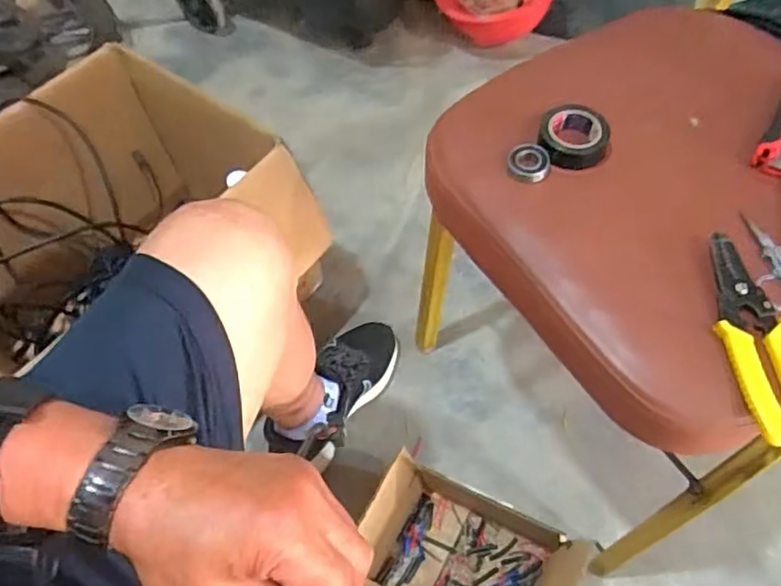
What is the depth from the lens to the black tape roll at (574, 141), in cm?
51.7
